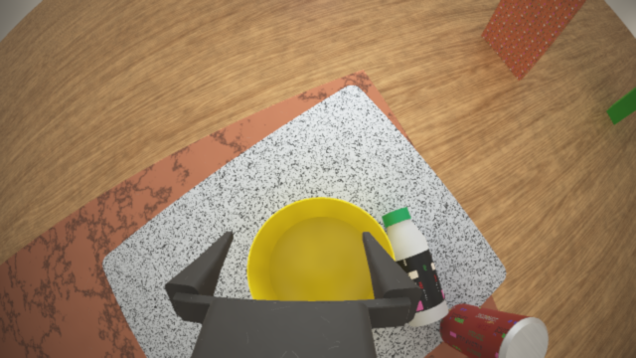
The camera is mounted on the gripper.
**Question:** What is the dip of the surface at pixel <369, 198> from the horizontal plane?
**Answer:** 0°

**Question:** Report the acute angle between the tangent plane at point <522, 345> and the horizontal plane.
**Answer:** 0°

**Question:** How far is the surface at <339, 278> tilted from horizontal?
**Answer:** 0°

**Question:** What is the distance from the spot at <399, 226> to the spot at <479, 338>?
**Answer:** 136 millimeters

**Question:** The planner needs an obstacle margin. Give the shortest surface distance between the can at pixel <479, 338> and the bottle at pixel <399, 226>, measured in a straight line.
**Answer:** 9 millimeters

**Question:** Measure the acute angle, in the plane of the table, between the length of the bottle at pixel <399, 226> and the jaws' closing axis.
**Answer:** 74°

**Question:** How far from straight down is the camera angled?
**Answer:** 17°

